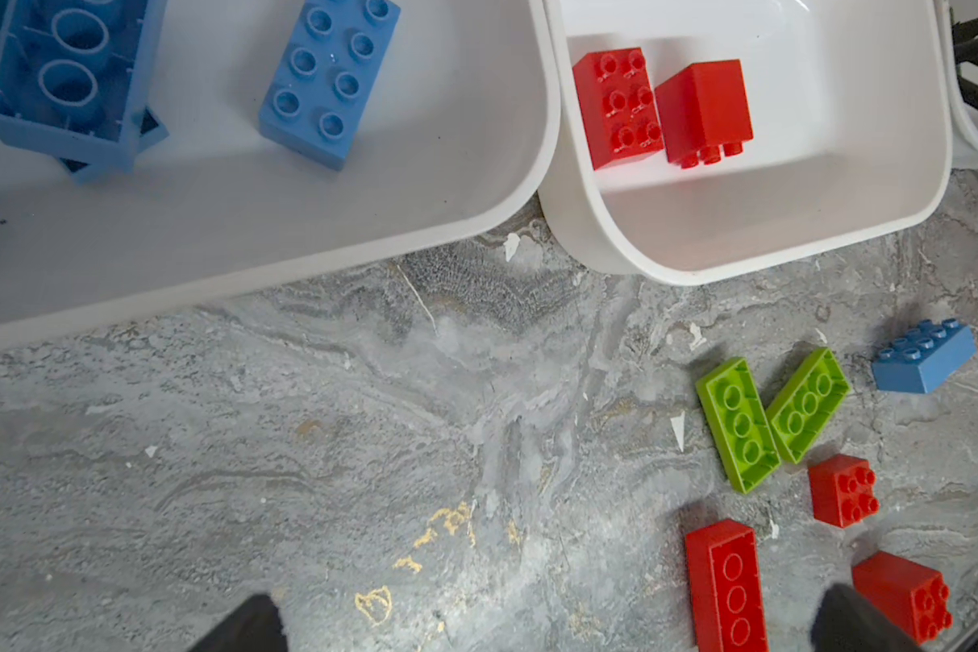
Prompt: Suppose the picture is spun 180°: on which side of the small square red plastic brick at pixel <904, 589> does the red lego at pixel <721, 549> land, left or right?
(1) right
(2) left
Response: 1

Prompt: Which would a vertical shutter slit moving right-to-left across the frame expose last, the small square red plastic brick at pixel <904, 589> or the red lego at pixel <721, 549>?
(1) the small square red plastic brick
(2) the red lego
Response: 2

